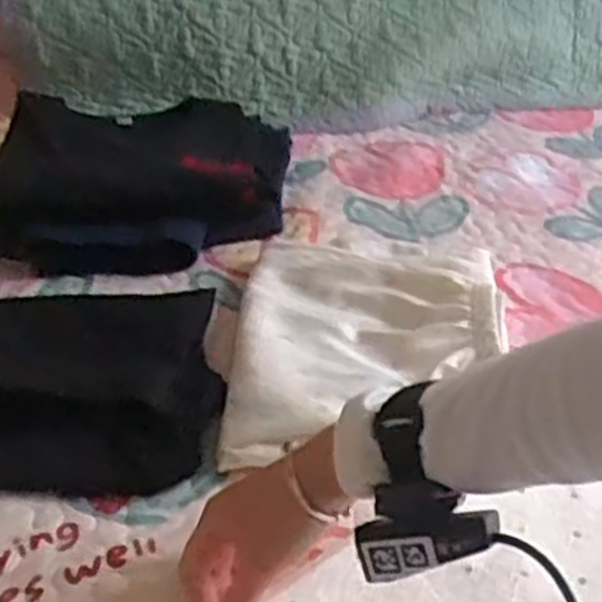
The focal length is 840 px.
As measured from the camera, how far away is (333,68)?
105.6 centimetres

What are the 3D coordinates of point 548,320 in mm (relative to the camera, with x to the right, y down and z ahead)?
(223, 18, 743)

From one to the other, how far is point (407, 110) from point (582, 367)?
2.428 feet

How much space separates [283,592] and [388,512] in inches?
4.73

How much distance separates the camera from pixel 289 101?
1.059 metres

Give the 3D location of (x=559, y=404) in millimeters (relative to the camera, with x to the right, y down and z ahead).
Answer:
(122, 49, 390)

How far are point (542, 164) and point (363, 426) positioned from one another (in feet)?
2.073

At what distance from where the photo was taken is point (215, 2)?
1.021m

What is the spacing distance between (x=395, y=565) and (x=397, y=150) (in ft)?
2.208

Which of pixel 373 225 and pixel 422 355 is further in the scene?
pixel 373 225

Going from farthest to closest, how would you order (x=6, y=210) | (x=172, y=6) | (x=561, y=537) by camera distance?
(x=172, y=6)
(x=6, y=210)
(x=561, y=537)

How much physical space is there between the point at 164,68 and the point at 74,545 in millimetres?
654

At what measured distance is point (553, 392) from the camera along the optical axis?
1.283 ft

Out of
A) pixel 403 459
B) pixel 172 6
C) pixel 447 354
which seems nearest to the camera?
pixel 403 459

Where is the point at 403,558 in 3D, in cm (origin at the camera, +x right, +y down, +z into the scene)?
(5.2, 12.7, 42.8)

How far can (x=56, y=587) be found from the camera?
21.36 inches

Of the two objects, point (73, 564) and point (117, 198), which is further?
point (117, 198)

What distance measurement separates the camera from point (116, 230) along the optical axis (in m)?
0.821

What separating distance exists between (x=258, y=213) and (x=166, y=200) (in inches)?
3.53

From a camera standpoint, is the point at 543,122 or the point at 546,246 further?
the point at 543,122

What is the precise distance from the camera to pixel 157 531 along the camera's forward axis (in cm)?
57.7

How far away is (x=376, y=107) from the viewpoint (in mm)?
1049

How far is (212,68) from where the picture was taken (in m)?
1.051
